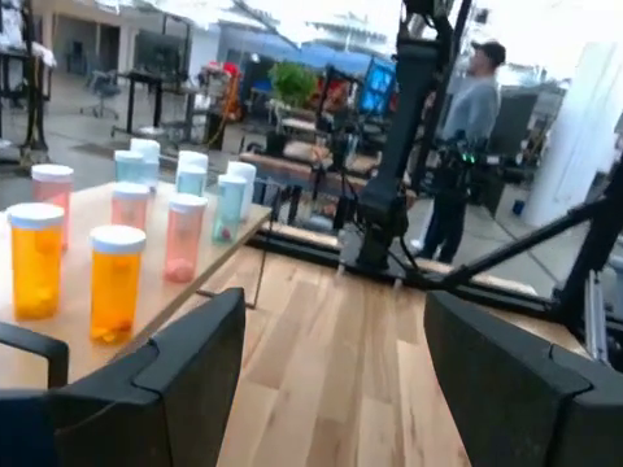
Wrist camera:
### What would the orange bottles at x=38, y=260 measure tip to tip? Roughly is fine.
6 cm

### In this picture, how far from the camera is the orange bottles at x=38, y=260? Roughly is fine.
22 cm

